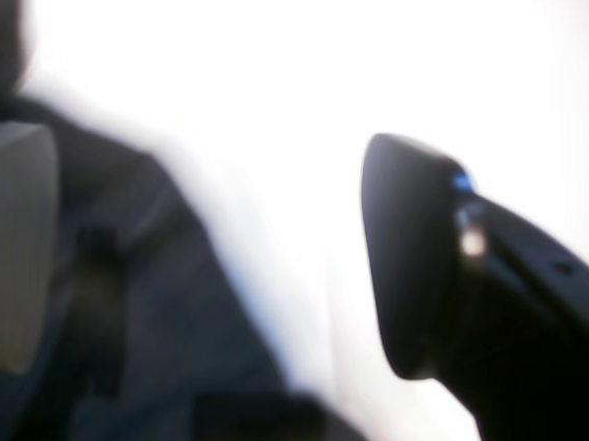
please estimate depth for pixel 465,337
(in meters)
0.082m
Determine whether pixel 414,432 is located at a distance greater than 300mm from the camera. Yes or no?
no
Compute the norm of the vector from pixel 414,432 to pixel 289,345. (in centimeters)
4.5cm
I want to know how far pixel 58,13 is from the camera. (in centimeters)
17.0cm
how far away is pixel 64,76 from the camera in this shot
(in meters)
0.167m
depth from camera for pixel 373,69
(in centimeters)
19.5cm
